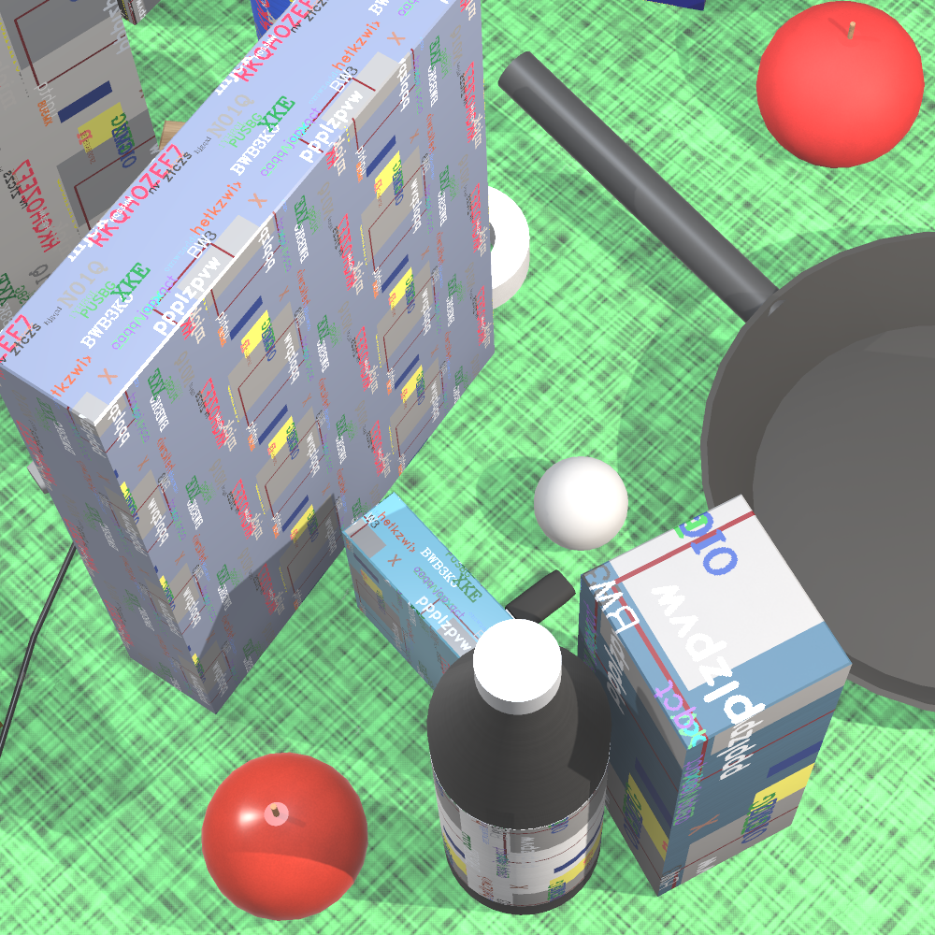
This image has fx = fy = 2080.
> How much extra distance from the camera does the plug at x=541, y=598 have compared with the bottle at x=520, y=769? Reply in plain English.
Around 201 millimeters, I think.
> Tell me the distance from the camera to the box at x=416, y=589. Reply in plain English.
It's 856 millimeters away.
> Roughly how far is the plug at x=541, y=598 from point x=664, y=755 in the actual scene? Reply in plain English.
I get 200 millimeters.
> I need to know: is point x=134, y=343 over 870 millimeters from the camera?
Nope
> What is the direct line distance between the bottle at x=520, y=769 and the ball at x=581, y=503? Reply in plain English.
It's about 209 millimeters.
